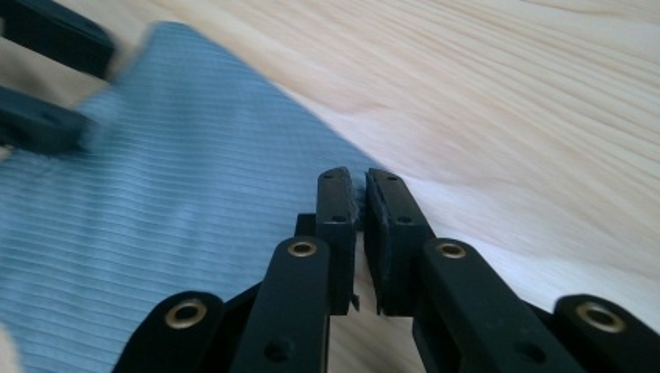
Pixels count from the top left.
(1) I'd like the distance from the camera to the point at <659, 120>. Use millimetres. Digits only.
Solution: 120
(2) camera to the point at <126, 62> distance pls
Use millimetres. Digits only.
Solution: 161
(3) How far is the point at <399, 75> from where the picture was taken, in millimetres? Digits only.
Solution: 140
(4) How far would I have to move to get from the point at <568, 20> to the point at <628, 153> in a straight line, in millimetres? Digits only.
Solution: 66
